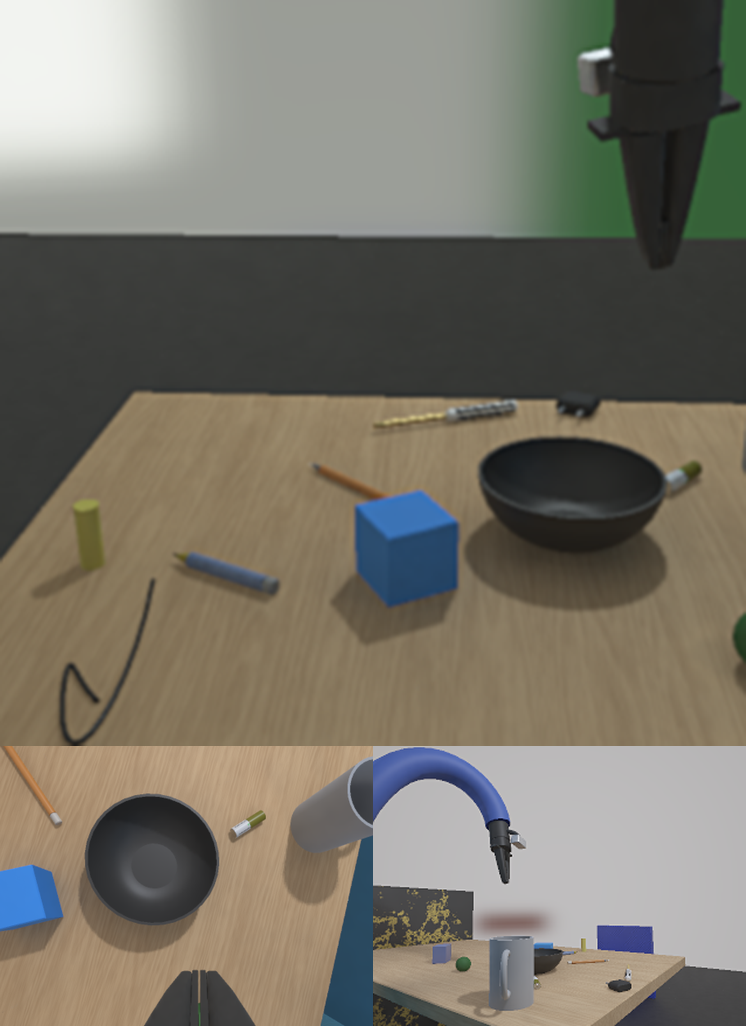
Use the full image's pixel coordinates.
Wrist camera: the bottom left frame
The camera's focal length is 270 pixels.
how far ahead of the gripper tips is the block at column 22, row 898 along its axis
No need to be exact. The block at column 22, row 898 is 16 cm ahead.
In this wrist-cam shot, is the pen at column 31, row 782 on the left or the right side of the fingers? Easy: left.
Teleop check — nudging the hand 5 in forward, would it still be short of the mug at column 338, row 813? Yes
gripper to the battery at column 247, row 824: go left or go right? Right.
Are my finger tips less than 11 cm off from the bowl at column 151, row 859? No
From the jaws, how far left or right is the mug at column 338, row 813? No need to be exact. That's 15 cm right.
